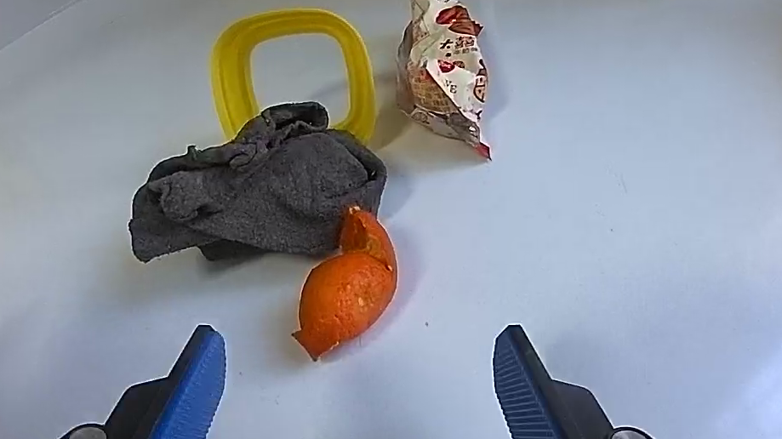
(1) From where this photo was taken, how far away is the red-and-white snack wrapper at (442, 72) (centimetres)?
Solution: 21.0 cm from the camera.
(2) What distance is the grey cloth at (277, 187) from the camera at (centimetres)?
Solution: 18.6 cm.
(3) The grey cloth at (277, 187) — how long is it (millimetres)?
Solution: I make the grey cloth at (277, 187) about 90 mm.
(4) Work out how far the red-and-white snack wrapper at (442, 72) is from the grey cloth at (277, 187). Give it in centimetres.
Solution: It comes to 8.4 cm.
